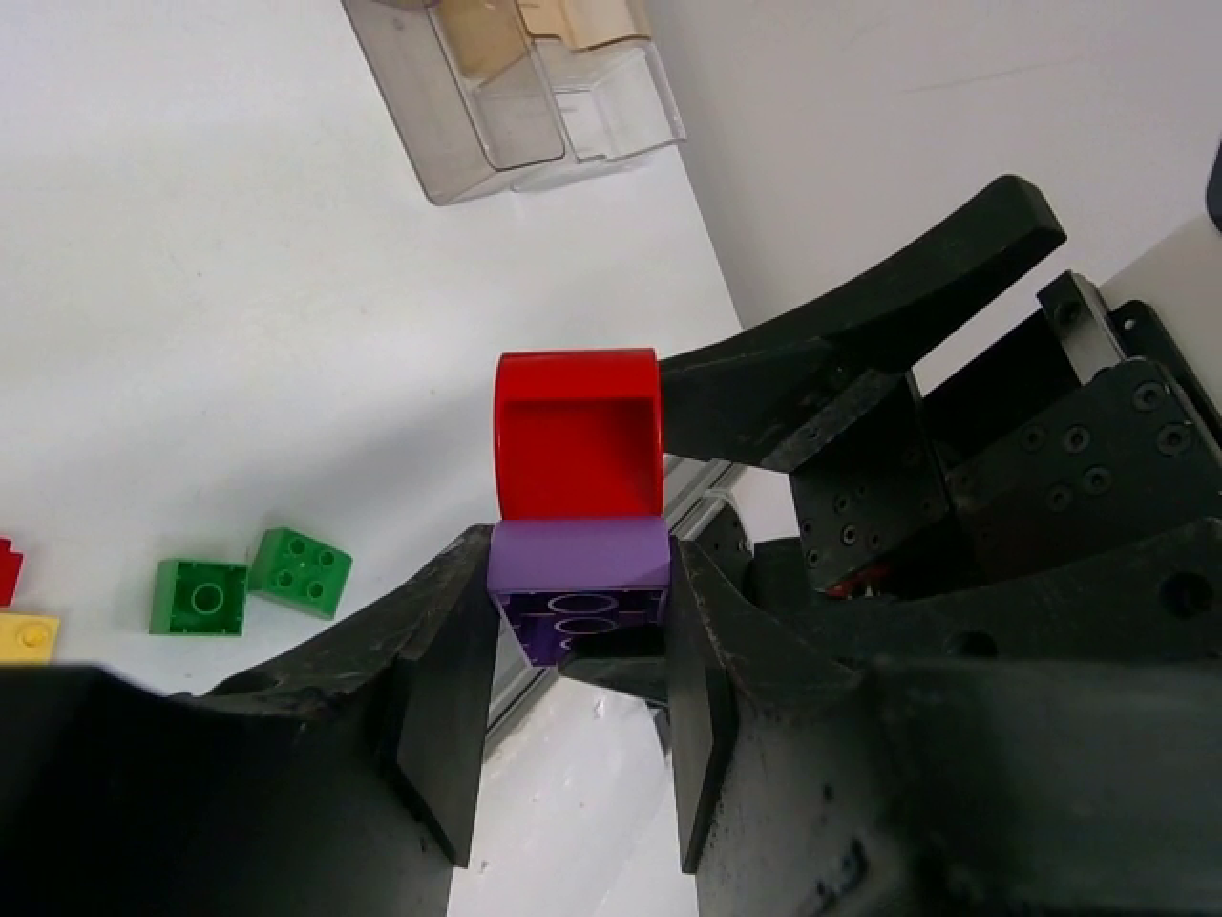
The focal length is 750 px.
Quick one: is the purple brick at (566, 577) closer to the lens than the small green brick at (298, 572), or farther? Closer
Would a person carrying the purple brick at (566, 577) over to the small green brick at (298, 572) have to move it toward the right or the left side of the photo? Left
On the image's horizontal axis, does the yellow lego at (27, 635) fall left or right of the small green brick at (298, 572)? Left
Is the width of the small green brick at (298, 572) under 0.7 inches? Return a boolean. False
